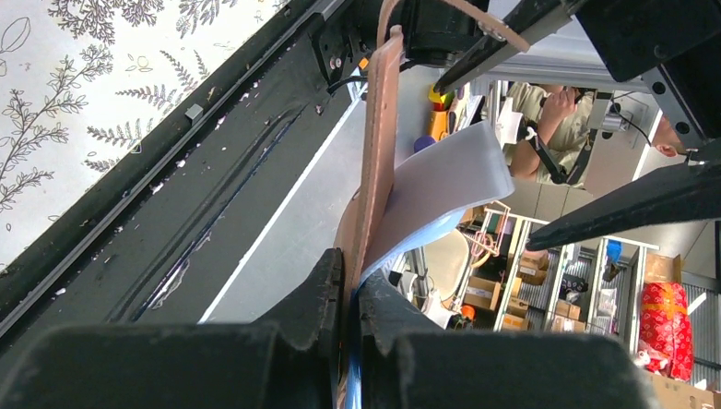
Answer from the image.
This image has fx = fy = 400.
1. At what distance from the camera does the surface at <228, 173> appear?
A. 11.3 cm B. 34.2 cm C. 19.7 cm
B
2. Please tell me the depth of the surface at <269, 7> as seen from the camera.
A. 110.1 cm B. 61.6 cm C. 34.4 cm D. 19.3 cm
C
3. Any idea how far the surface at <647, 287> is from the surface at <269, 7>?
A. 282.0 cm B. 425.6 cm
B
4. How much greater is the camera distance to the surface at <647, 287> than to the surface at <372, 152>?
A. 345.3 cm B. 747.4 cm C. 159.6 cm
A
5. Let me know the depth of the surface at <259, 338>.
A. 3.4 cm B. 1.2 cm C. 2.0 cm
A
6. What is the distance between the camera and the surface at <254, 54>?
A. 18.2 cm B. 34.6 cm
B
